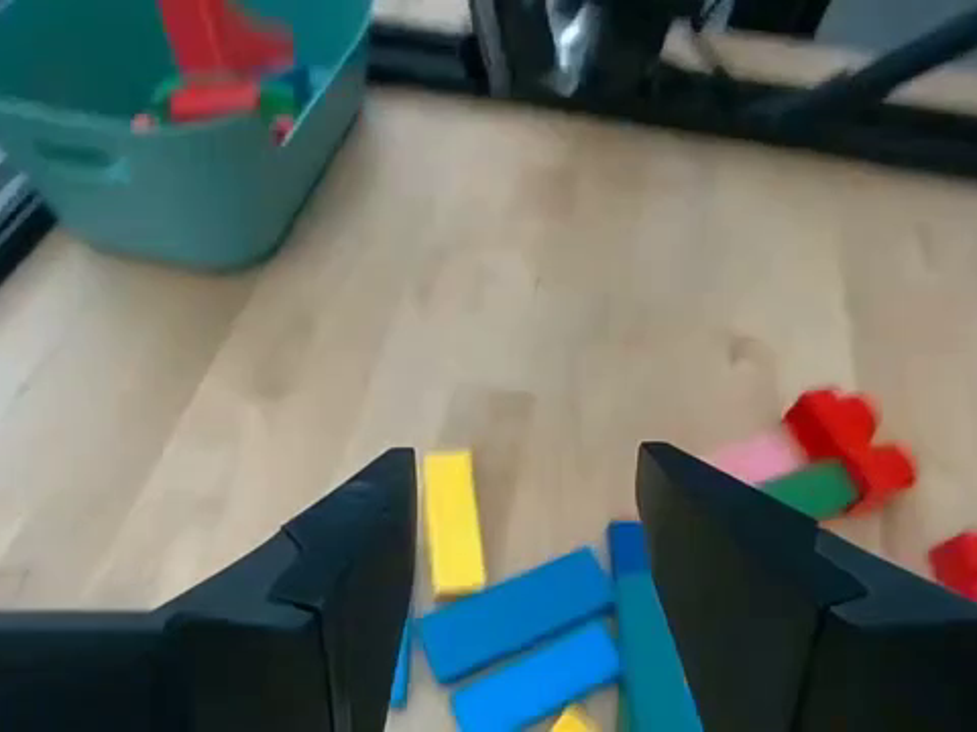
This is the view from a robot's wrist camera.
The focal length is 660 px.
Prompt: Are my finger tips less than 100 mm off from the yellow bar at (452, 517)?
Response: No

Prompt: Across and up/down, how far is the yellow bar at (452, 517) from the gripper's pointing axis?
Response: 15 mm to the left; 121 mm down

